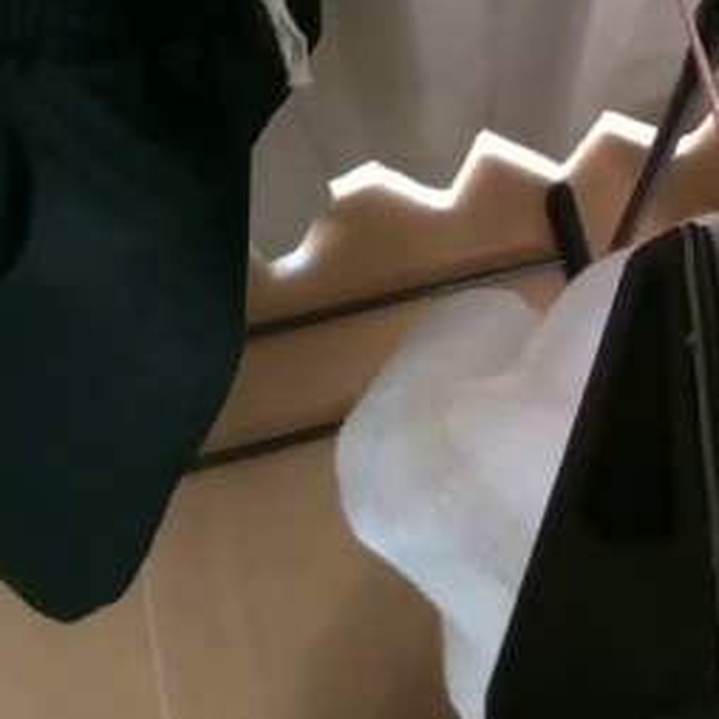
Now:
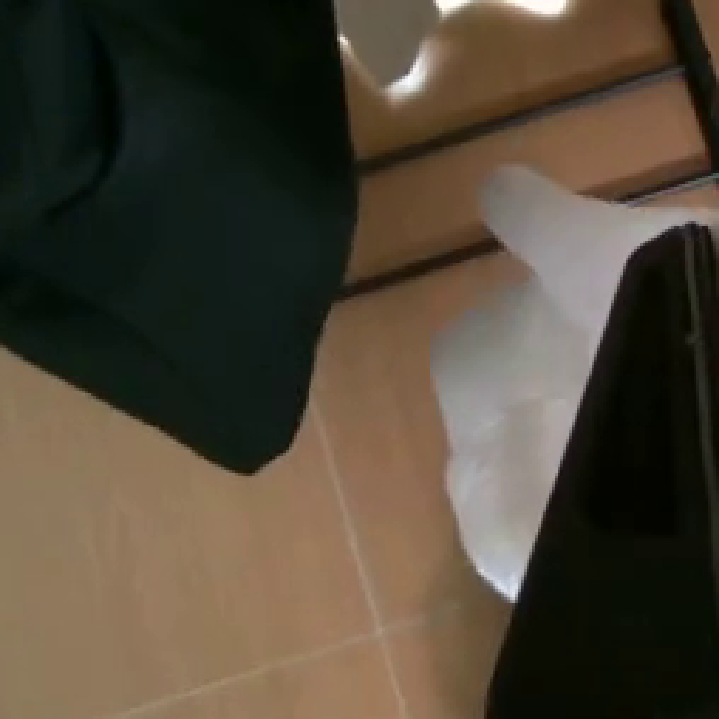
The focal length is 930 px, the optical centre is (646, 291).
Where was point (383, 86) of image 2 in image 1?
[269, 261]
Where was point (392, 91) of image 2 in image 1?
[276, 267]
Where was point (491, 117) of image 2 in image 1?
[374, 297]
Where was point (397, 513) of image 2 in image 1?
[228, 710]
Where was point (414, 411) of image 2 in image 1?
[261, 595]
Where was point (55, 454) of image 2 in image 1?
out of view
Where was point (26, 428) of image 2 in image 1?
out of view
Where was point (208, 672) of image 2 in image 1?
out of view
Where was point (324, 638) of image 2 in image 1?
out of view
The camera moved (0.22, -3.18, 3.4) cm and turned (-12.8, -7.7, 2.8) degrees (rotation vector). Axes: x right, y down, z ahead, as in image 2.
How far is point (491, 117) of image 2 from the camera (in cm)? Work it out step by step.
Same point in image 1: (374, 297)
Lens distortion: small
With the camera's turn undone = (374, 297) rotated by (12.8, 7.7, -2.8) degrees = (497, 99)
Shift in y = 99 - 117 = -18 px
Pixels from centre = 99 - 291 = -192 px
Depth = (focal length * move down - pixels from centre * move ahead) / shift = (930 * (-3.18) - (-192) * 3.4) / (-18) = (-2957.4 - (-652.8)) / (-18) = -2304.6 / (-18) = 128.0 cm
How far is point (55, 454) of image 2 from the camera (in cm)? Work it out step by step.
Same point in image 1: out of view, so can't triangulate
Depth ~ 122.9 cm
